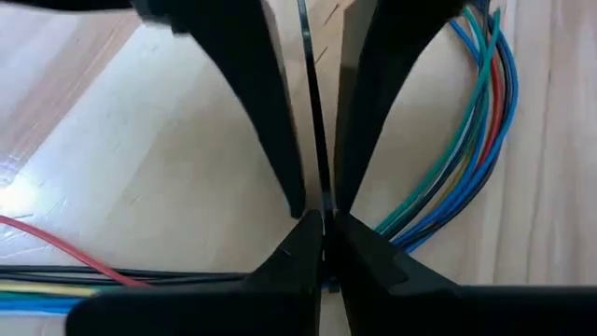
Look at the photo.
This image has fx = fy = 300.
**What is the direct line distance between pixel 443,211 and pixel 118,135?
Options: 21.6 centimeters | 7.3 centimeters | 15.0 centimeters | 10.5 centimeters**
15.0 centimeters

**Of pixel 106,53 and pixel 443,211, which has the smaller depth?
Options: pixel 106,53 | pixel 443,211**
pixel 443,211

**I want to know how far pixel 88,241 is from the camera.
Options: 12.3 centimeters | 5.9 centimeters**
12.3 centimeters

